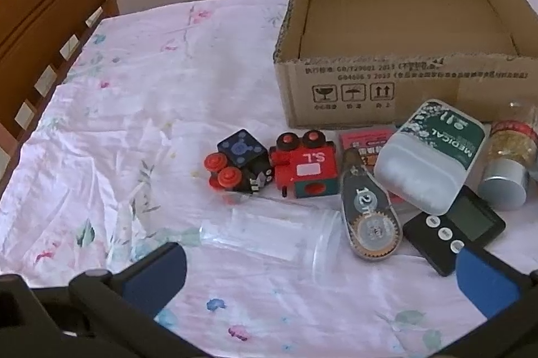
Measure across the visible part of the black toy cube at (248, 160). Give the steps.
Real span ≈ 2.8 cm
Endpoints: (236, 167), (267, 150)
Apparent span = √((267 - 236)² + (167 - 150)²) = 35 px
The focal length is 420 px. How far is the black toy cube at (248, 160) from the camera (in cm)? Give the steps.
Distance = focal length × real span / apparent span = 420 × 2.8 / 35 = 33.6 cm
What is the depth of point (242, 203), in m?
0.33
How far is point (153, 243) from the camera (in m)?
0.30
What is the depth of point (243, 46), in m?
0.47
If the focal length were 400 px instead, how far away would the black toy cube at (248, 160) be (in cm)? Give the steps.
Distance = focal length × real span / apparent span = 400 × 2.8 / 35 = 32.0 cm
